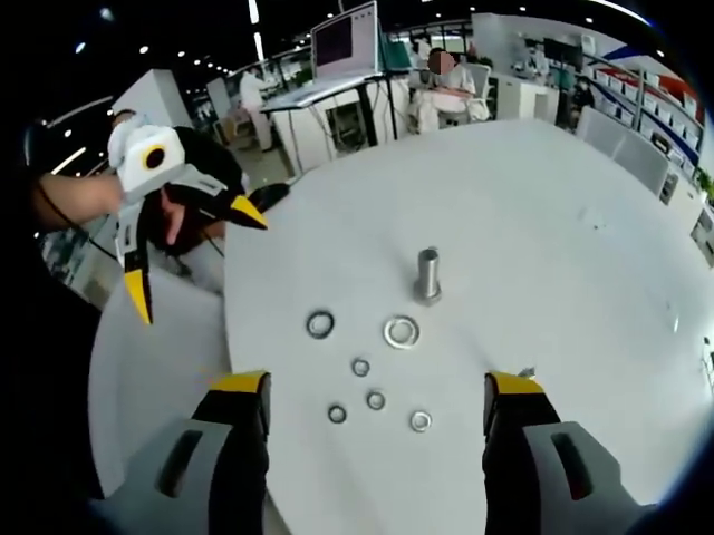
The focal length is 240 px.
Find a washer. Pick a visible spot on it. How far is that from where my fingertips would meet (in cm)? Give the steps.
Where the fingertips would meet: at (373, 380), depth: about 12.5 cm
Washer: at (399, 320), depth: about 24.1 cm
Ahead = object depth - fingertip depth = 24.1 - 12.5 = 11.6 cm
Right of the fingertips: about 3.1 cm
Down from the fingertips: about -1.2 cm
Straight-line distance = sqrt(ahead^2 + right^2 + down^2) = sqrt(11.6^2 + 3.1^2 + (-1.2)^2) = 12.1 cm
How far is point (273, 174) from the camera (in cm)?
228.0
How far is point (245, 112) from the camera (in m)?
2.59
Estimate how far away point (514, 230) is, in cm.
28.9
